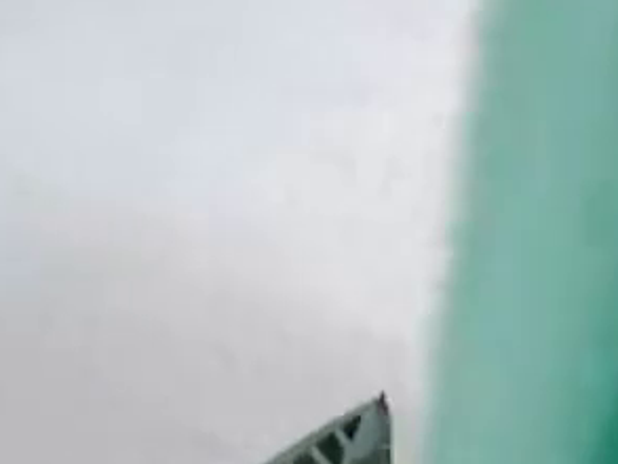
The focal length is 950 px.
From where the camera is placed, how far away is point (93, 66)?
33.0 cm

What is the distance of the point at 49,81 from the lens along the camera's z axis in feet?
1.089

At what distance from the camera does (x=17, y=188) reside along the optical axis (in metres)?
0.311

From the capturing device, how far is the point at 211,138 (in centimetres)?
30.2

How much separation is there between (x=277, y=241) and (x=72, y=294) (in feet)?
0.198

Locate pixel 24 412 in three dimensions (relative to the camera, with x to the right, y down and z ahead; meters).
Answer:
(-0.075, 0.048, 0.270)

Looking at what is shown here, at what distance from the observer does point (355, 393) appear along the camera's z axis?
9.65 inches

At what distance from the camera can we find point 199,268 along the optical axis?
27.8cm

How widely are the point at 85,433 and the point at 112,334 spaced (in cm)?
2.8

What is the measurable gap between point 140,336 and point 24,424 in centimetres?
3.7

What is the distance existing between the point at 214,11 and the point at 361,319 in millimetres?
130

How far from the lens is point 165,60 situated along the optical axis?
32.4 centimetres

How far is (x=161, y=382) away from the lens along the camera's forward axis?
263 mm

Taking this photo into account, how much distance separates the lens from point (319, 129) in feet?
0.961

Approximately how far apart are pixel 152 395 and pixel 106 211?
0.064 metres

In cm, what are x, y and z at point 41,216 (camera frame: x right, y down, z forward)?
(-8.0, -0.5, 30.3)

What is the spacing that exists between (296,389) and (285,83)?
10.4 centimetres

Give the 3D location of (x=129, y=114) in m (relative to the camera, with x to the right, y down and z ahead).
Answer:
(-0.056, -0.037, 0.315)
